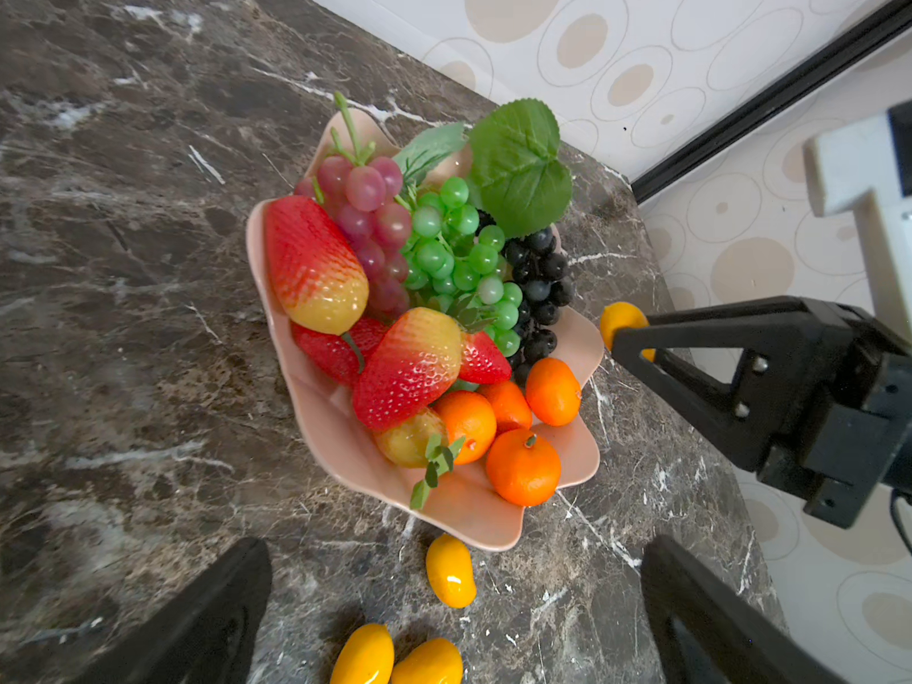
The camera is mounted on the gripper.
### If the strawberry @ (316,272) were slid to the pink fruit bowl @ (464,509), which way would it move in the image, down or up?
down

### For the strawberry @ (316,272) to end up at the pink fruit bowl @ (464,509), does it shift right or left?
right

### Is the strawberry @ (316,272) wider than what fits between fingers that open to 90 millimeters?
No.

